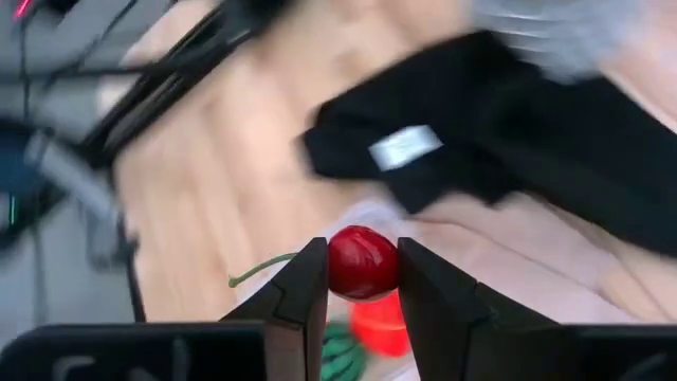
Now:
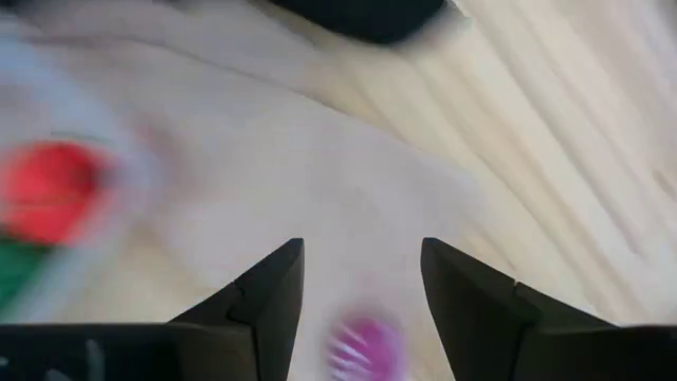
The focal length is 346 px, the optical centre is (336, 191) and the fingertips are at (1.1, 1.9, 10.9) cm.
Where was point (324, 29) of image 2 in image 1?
[616, 238]
